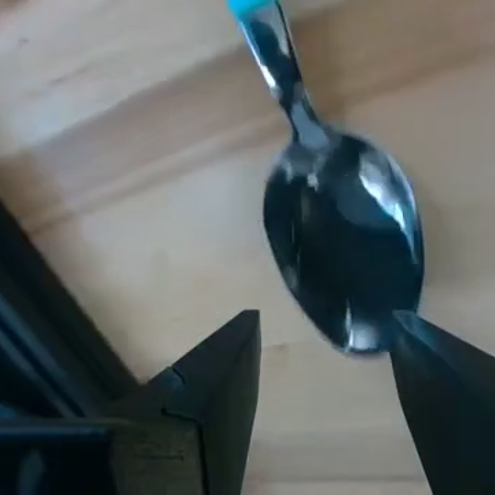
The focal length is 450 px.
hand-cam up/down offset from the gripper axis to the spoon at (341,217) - Up 2.7 cm.
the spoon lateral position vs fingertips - Right 0.3 cm.
